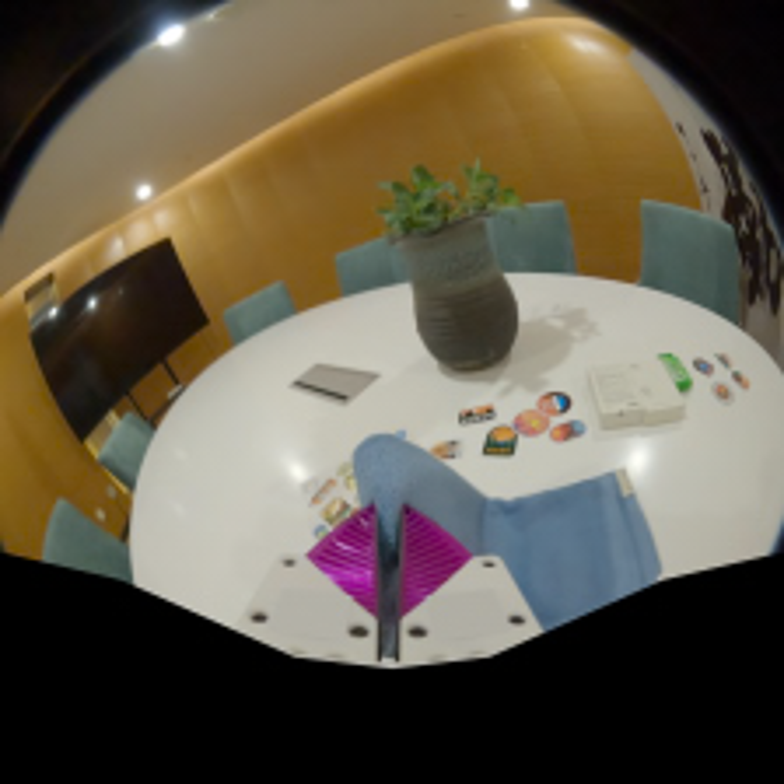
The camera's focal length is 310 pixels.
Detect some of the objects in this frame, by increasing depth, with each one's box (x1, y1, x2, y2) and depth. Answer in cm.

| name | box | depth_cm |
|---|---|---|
| white box | [588, 360, 686, 430] | 34.8 |
| colorful sticker | [550, 420, 588, 441] | 38.2 |
| green plant | [378, 161, 522, 238] | 39.4 |
| colorful sticker | [483, 427, 518, 455] | 42.2 |
| colorful sticker | [514, 410, 550, 438] | 42.6 |
| colorful sticker | [536, 392, 570, 416] | 43.2 |
| colorful sticker | [458, 402, 497, 424] | 48.6 |
| gray plant vase | [396, 217, 518, 371] | 49.0 |
| gray notebook | [294, 364, 378, 402] | 75.7 |
| teal chair | [486, 203, 578, 273] | 116.3 |
| teal chair | [336, 238, 410, 298] | 167.7 |
| teal chair | [224, 280, 298, 346] | 185.7 |

